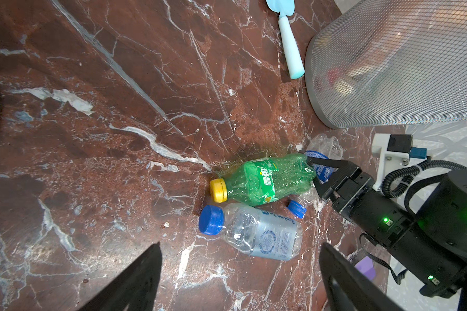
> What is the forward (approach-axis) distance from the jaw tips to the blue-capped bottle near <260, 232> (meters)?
approximately 0.098 m
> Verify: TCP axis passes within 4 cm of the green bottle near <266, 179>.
no
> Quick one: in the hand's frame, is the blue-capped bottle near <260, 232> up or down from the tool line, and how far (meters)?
down: 0.098 m
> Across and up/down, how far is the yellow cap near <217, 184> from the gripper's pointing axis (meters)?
left: 0.027 m, then down: 0.046 m
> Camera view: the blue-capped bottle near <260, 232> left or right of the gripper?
right
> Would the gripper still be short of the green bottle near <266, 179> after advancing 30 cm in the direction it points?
no
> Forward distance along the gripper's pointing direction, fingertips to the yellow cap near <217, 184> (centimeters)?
approximately 12.6 cm
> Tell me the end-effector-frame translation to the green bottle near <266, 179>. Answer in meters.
right: 0.037 m, then down: 0.045 m, then forward: 0.134 m
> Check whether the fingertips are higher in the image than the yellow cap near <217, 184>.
no
